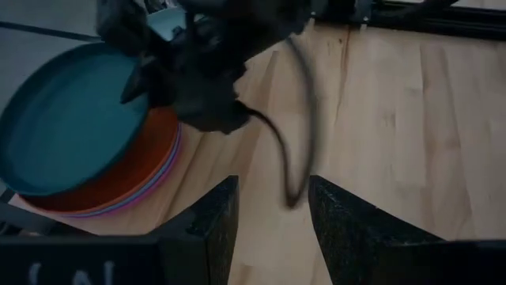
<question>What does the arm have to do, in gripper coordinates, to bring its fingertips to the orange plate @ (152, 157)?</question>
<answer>left by 13.2 centimeters, down by 6.1 centimeters, forward by 18.1 centimeters</answer>
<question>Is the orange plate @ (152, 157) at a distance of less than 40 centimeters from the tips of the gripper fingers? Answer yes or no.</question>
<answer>yes</answer>
